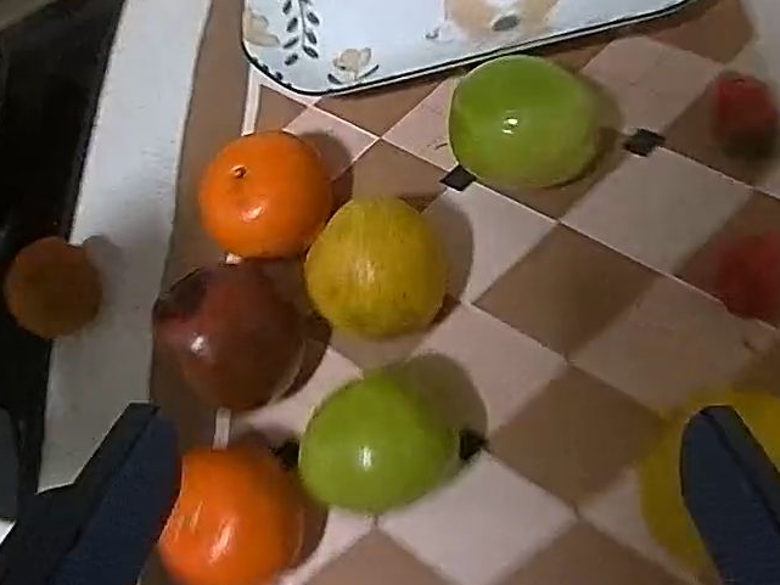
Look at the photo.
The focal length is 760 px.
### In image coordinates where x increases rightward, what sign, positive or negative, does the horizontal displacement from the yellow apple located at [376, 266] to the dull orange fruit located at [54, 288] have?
Negative.

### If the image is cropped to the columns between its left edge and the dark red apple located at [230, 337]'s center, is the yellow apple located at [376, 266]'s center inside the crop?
No.

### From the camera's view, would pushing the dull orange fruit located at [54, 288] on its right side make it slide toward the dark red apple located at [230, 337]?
No.

